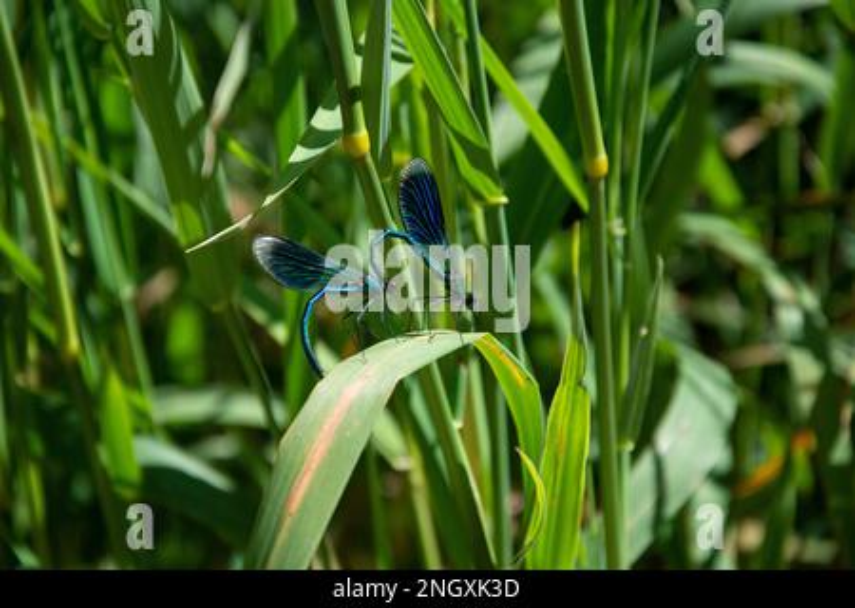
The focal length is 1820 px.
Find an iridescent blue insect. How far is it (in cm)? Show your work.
Position in the image: (422, 223)
Edge pixels: (407, 164), (468, 306)
Size in pixels = √((468 − 407)² + (306 − 164)²) = 155 px
Actual size ≈ 4.6 cm
Distance = focal length × actual size / size in pixels = 1820 × 4.6 / 155 = 54.0 cm
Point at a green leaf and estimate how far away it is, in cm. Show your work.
Position in the image: (350, 430)
Edge pixels: (247, 559), (494, 339)
Size in pixels = √((494 − 247)² + (559 − 339)²) = 331 px
Actual size ≈ 8.8 cm
Distance = focal length × actual size / size in pixels = 1820 × 8.8 / 331 = 48.4 cm
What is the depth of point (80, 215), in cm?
69.3
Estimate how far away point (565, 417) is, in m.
0.571
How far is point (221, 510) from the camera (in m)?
0.705
